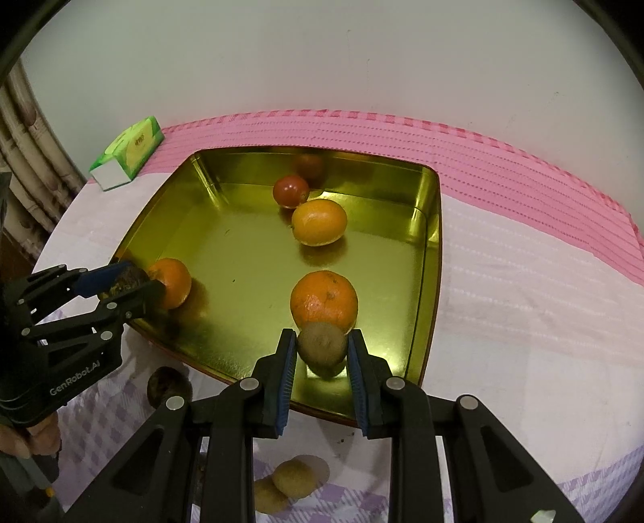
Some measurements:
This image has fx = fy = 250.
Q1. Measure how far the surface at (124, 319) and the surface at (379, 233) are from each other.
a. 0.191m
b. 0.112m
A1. a.

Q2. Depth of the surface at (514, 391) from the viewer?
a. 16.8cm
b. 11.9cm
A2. b.

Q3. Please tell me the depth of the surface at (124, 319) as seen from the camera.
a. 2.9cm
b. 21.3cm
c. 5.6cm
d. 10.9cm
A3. d.

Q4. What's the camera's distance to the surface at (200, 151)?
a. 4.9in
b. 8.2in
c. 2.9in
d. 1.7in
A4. b.

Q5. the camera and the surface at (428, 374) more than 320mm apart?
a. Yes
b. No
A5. b.

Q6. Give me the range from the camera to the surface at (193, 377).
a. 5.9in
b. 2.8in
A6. a.

